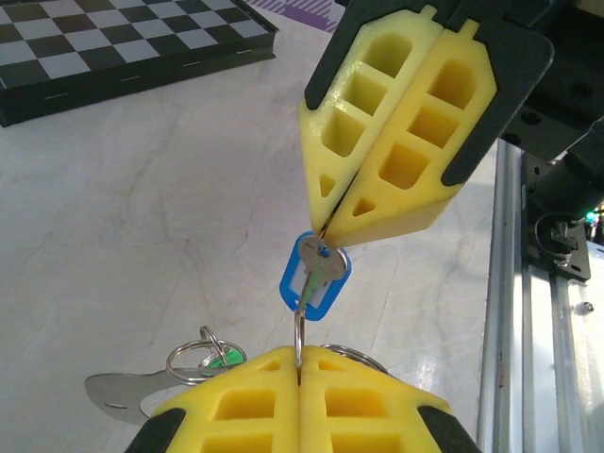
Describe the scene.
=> Two yellow-fingered grippers meet over a pale, marbled tabletop, with a small key and a blue tag between them. A flat metal piece with a ring lies at the lower left, and a black-and-white checkered board sits at the top left. A metal rail runs along the right side.
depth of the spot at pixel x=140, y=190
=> 363 millimetres.
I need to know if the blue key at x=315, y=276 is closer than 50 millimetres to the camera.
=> No.
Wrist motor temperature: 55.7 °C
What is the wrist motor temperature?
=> 55.7 °C
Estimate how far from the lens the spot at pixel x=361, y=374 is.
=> 75 millimetres.
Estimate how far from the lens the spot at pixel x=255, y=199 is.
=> 380 millimetres.
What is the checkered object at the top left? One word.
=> Chessboard
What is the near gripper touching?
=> A metal key ring
